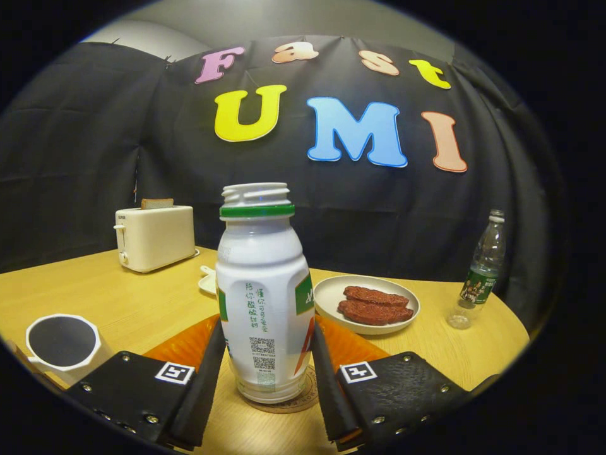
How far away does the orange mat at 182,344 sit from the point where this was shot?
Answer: 7.8 cm
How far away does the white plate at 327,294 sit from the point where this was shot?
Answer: 36.1 cm
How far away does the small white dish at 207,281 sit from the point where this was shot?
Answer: 37.9 cm
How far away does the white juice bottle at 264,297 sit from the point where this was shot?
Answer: 8.4 cm
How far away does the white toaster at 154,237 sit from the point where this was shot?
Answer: 40.6 cm
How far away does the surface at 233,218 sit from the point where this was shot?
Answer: 8.5 cm
